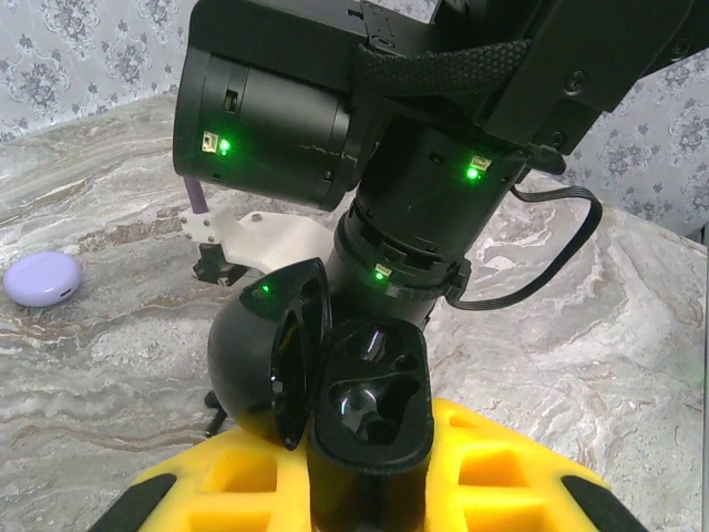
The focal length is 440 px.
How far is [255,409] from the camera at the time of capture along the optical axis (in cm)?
6.2

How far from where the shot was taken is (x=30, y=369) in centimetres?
29.0

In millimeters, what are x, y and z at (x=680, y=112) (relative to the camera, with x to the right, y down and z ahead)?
(409, -197, 548)

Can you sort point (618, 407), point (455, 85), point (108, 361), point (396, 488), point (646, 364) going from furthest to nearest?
point (646, 364) > point (618, 407) > point (108, 361) > point (455, 85) > point (396, 488)

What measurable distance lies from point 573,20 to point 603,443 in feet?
1.03

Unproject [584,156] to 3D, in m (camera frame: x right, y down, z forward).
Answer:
(0.331, -0.162, 0.637)

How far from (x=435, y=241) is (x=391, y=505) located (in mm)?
121

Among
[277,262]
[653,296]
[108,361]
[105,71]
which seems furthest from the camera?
[105,71]

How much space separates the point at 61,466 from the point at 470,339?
0.980 feet

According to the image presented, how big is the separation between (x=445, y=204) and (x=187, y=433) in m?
0.22

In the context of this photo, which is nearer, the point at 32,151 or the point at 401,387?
the point at 401,387

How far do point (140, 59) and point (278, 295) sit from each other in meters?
0.65

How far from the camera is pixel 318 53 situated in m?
0.13

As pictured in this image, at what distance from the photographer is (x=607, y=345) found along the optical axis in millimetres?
392

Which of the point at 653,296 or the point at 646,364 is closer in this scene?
the point at 646,364

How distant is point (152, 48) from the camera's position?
0.59m

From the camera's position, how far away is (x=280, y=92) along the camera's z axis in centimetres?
13.7

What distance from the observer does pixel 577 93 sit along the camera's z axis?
0.12 meters

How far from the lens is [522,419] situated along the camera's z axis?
0.32m

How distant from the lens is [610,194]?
0.65 meters

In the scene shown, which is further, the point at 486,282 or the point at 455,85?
the point at 486,282

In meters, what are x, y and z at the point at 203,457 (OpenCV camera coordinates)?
(-0.024, 0.029, 0.066)

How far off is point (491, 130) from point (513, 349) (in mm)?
281
